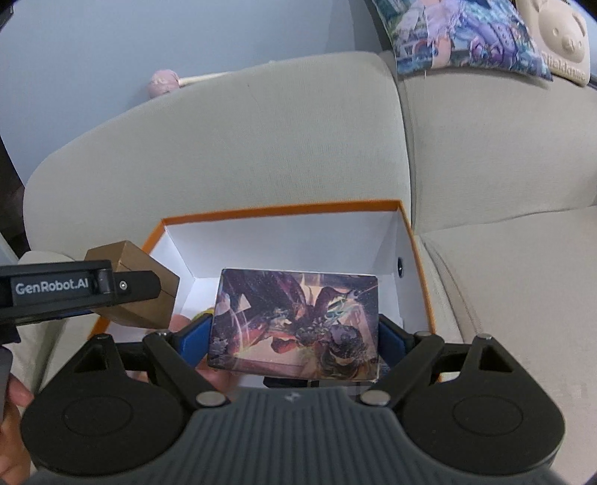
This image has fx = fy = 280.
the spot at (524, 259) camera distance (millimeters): 331
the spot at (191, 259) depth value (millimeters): 378
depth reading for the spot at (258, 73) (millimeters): 389
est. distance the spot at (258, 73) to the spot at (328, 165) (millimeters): 199
